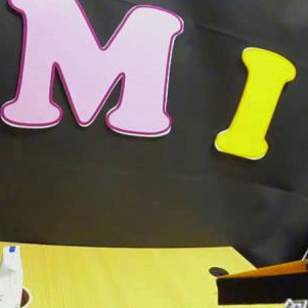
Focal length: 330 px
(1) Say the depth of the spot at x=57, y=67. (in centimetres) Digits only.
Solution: 57.2
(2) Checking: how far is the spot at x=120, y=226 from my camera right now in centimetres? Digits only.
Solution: 75.5
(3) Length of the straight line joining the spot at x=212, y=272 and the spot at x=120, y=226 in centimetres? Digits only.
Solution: 28.9
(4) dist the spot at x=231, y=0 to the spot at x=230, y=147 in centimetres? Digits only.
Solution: 39.7
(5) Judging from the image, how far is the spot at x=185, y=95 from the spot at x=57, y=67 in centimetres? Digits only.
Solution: 28.5
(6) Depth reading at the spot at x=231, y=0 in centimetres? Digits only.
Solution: 71.5
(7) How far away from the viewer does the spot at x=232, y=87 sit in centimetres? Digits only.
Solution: 76.8
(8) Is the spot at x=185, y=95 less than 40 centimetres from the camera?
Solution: no
